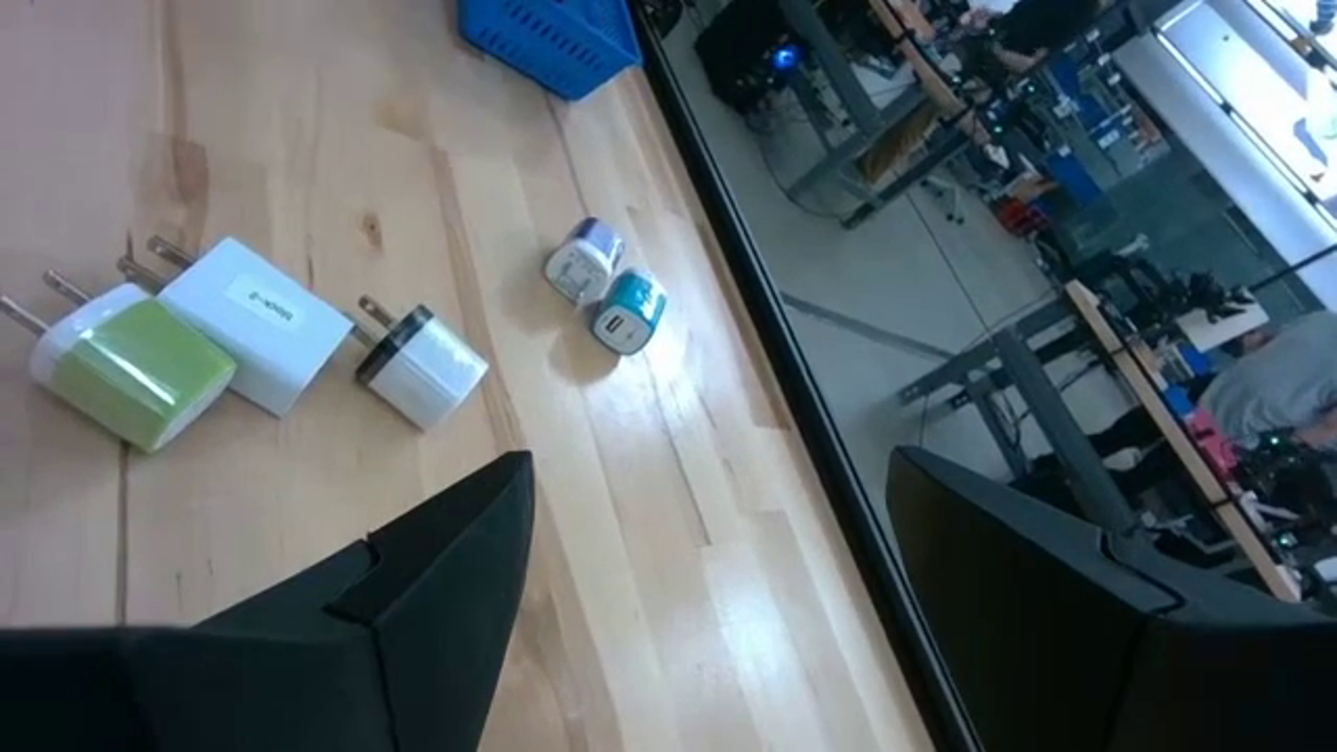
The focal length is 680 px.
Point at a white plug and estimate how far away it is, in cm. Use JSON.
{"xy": [425, 368], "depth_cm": 23.6}
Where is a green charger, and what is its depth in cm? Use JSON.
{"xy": [122, 362], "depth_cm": 17.1}
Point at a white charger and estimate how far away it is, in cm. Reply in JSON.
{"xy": [280, 331], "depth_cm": 21.1}
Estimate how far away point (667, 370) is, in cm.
38.5
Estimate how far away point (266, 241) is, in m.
0.250
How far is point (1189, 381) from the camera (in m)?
2.611
